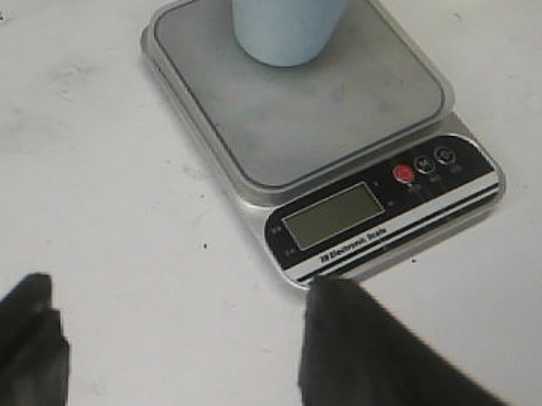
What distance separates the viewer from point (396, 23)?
18.23 inches

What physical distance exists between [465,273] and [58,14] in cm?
30.4

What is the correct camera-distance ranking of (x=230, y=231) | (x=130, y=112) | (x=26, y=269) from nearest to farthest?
1. (x=26, y=269)
2. (x=230, y=231)
3. (x=130, y=112)

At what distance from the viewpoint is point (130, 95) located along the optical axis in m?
0.457

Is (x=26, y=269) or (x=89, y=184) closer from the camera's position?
(x=26, y=269)

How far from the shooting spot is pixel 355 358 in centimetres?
10.2

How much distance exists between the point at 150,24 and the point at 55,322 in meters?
0.351

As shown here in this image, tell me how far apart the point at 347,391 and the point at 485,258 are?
34.7cm

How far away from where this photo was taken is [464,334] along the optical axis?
0.410 meters

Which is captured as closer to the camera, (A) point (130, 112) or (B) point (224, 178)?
(B) point (224, 178)

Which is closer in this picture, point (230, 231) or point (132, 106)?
point (230, 231)

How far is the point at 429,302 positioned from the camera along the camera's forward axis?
417mm

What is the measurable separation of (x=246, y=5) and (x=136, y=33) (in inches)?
4.71

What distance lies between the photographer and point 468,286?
0.424 metres

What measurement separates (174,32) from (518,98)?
0.737ft

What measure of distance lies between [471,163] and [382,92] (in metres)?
0.064

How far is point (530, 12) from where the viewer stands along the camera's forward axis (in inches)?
20.87

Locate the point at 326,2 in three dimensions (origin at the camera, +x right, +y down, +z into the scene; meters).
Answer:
(0.028, -0.102, 0.377)

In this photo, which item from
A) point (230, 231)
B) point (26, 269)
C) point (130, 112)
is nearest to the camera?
point (26, 269)

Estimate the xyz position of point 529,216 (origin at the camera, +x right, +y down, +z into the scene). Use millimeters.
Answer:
(148, 7, 451)

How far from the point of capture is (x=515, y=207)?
17.82 inches

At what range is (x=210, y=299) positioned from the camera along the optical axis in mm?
400

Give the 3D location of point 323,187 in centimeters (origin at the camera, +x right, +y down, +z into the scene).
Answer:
(2.9, -0.9, 41.6)
